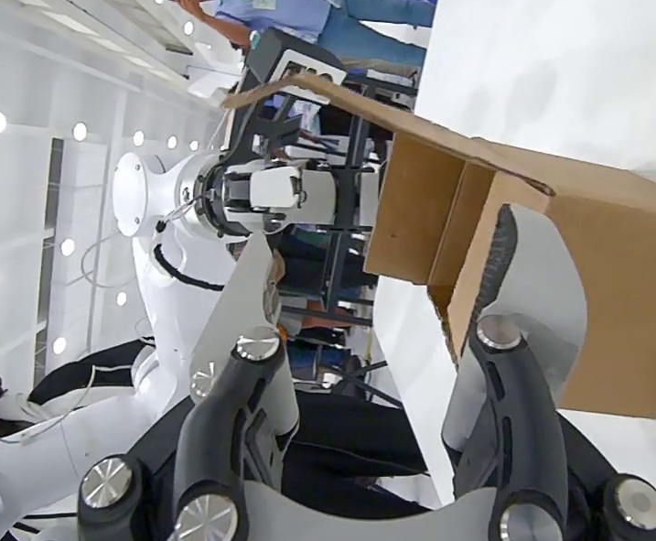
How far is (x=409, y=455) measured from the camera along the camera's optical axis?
1.024 metres

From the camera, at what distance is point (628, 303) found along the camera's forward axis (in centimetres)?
13.2

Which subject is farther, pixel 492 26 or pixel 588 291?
pixel 492 26

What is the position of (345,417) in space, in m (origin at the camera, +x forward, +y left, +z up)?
(1.046, -0.033, -0.337)

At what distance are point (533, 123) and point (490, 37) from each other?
6.86 inches

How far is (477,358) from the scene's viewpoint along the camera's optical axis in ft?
0.271

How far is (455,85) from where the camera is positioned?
1.709 feet

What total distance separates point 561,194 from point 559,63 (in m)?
0.208

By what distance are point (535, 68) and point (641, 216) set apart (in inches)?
9.35

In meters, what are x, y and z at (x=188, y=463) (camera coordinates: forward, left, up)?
(0.071, 0.021, -0.029)

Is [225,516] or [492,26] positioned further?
[492,26]

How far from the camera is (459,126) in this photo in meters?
0.480

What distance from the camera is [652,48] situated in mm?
177

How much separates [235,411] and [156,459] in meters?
0.016

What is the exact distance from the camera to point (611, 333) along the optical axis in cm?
13.7

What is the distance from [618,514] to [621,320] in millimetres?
91

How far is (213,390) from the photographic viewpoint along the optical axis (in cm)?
8.5

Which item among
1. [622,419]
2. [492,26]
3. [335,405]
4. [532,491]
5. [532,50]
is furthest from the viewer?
[335,405]

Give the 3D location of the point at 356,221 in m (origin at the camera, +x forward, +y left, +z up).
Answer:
(0.321, -0.017, 0.035)

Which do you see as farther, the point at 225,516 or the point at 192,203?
the point at 192,203

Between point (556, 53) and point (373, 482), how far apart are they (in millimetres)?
979

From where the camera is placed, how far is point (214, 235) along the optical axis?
0.358 metres

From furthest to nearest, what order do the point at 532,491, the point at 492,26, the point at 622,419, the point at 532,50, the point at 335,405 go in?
the point at 335,405 → the point at 492,26 → the point at 532,50 → the point at 622,419 → the point at 532,491
